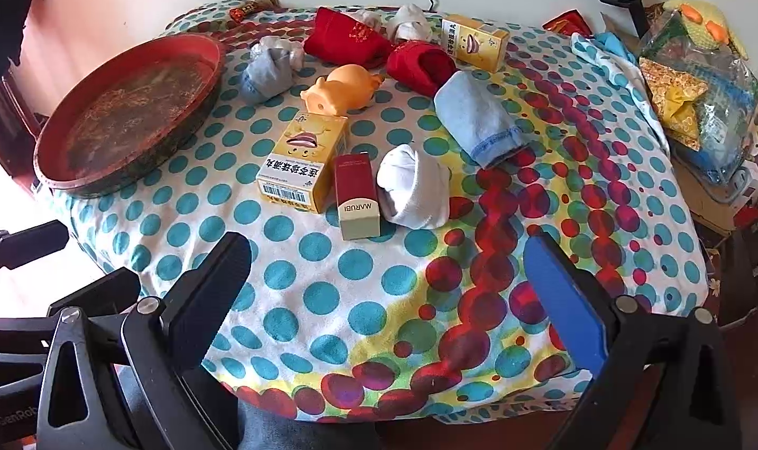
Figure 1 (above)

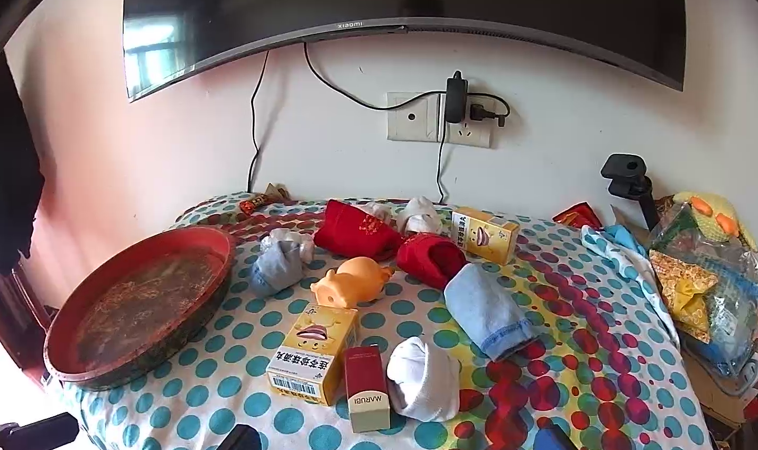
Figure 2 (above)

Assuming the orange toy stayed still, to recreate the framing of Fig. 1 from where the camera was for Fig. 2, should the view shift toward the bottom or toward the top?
toward the bottom
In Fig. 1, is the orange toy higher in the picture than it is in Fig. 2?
yes
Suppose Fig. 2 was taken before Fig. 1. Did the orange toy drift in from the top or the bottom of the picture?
the bottom
